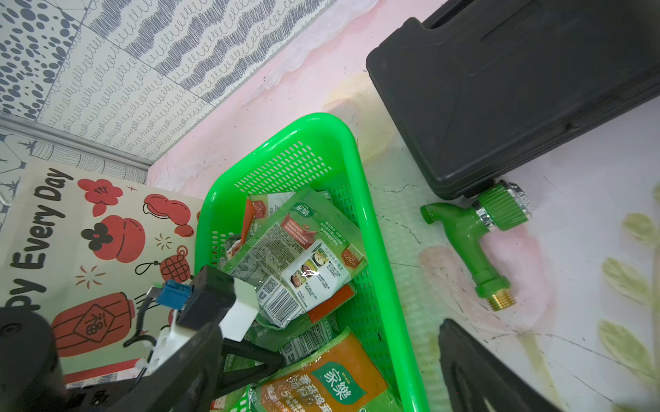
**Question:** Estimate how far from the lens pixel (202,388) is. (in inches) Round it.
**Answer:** 3 inches

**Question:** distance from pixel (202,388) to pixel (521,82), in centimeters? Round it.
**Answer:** 27 centimeters

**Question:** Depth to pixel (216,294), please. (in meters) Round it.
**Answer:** 0.16 meters

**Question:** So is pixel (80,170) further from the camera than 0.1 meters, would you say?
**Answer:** yes

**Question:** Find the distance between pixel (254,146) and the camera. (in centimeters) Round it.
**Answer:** 48 centimeters

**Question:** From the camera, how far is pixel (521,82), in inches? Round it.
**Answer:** 7 inches

